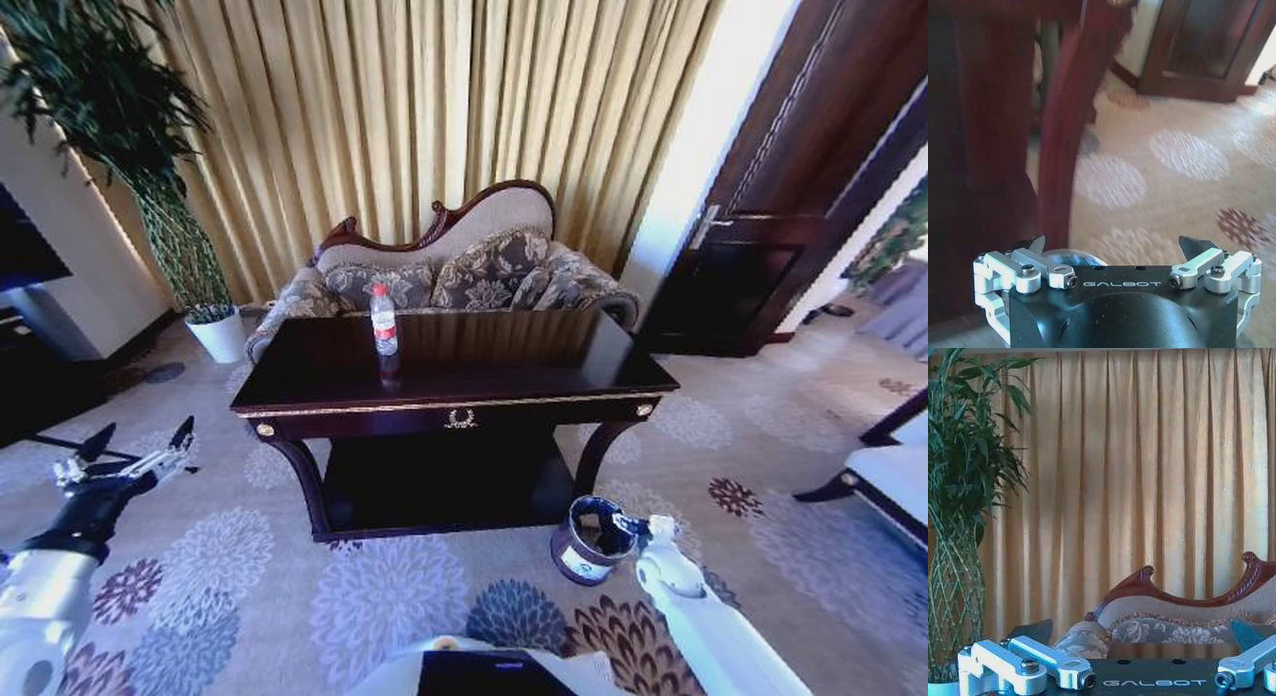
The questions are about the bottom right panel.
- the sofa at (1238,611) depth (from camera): 74.6 inches.
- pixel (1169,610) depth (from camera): 76.4 inches.
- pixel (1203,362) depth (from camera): 101.9 inches.
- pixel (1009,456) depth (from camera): 82.5 inches.
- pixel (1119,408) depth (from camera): 103.9 inches.
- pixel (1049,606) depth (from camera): 104.8 inches.
